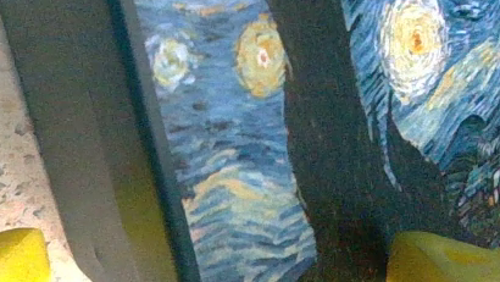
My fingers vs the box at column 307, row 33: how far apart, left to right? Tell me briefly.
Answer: From here, 0.6 inches to the right.
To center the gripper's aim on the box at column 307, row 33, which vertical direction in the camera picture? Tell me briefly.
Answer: Up, in the image.
